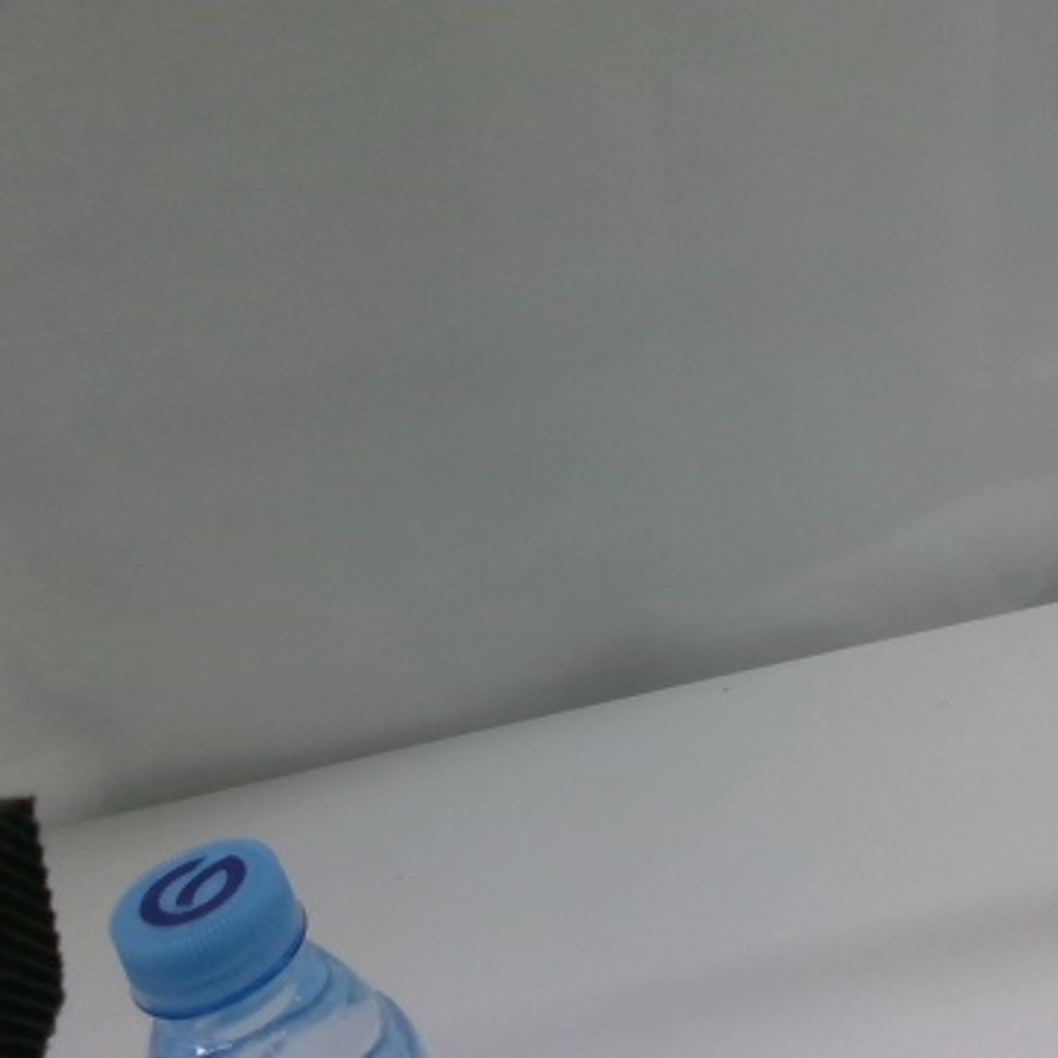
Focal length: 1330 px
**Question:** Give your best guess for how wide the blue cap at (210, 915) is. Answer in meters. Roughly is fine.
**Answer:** Approximately 0.03 meters.

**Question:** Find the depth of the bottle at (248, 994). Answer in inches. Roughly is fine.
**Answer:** Approximately 9 inches.

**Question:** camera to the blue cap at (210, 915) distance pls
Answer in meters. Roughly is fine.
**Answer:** Approximately 0.23 meters.

